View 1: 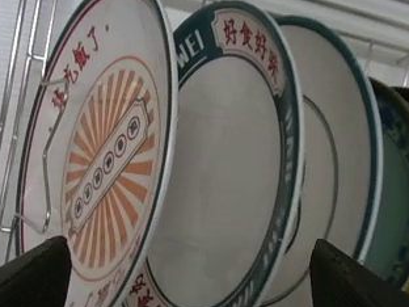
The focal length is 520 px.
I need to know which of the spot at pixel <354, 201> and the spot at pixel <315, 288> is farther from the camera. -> spot at pixel <354, 201>
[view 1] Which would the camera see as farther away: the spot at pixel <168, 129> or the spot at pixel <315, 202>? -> spot at pixel <315, 202>
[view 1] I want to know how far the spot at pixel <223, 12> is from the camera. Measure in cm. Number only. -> 26.3
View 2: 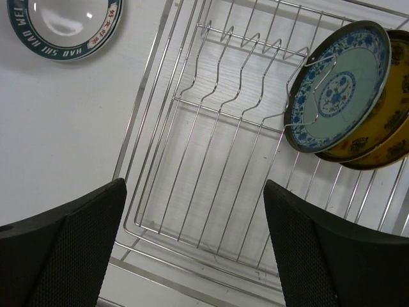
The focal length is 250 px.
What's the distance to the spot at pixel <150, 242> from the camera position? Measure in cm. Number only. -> 39.4
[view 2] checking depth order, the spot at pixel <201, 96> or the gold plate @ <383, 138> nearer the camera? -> gold plate @ <383, 138>
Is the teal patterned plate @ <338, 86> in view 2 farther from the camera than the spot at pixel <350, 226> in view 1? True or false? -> True.
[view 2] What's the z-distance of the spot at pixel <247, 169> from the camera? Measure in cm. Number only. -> 37.5
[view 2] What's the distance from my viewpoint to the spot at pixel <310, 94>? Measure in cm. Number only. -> 33.0
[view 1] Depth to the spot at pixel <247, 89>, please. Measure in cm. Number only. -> 25.4
